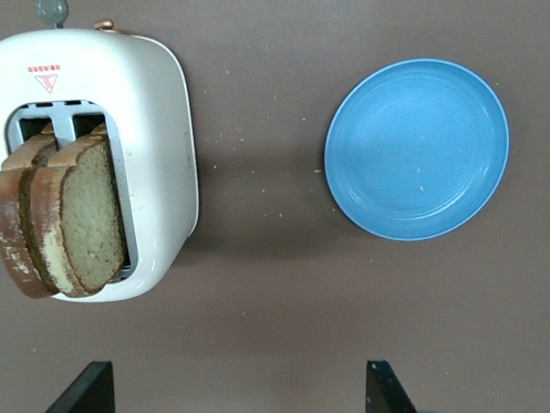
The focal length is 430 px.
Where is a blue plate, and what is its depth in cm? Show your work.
Position in the image: (416, 147)
Endpoints: (324, 150), (509, 150)
Size in pixels = 509 - 324 = 185 px
True size ≈ 19.9 cm
Distance from the camera = focal length · true size / size in pixels = 430 · 19.9 / 185 = 46.3 cm
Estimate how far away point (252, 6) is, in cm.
44.1
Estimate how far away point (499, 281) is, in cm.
53.3
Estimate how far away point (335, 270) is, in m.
0.531
